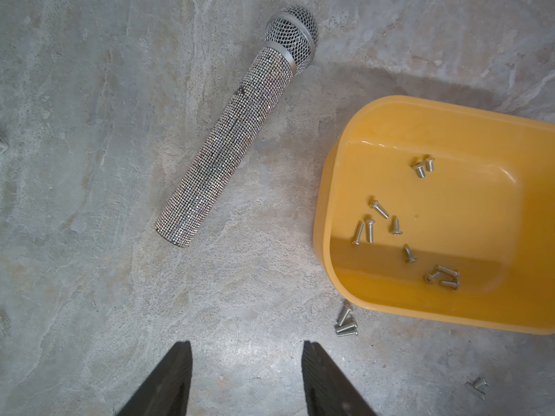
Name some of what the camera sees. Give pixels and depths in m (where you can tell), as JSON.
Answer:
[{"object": "yellow storage box", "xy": [537, 223]}, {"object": "glittery microphone", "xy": [237, 133], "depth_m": 0.206}]

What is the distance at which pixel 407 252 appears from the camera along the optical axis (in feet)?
0.875

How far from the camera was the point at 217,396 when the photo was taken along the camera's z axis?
24.0 cm

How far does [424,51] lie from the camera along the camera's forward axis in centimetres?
27.4

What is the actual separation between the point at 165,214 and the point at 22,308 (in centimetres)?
18.6

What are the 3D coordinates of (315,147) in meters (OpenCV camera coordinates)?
(0.038, -0.060, 0.257)

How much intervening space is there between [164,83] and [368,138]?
0.711 ft

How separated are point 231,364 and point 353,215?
200 millimetres

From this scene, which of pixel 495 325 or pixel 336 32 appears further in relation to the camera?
pixel 336 32

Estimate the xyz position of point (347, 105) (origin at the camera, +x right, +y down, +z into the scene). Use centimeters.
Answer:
(7.2, -10.2, 26.2)

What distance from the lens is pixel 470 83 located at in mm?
283

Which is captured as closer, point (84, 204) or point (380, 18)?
point (84, 204)

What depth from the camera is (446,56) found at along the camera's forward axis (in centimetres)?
27.8

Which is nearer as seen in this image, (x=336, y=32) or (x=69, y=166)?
(x=69, y=166)

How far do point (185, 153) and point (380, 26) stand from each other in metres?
0.240

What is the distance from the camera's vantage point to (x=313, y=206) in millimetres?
257

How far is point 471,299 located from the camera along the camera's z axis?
0.876 ft

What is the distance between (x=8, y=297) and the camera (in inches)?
8.04
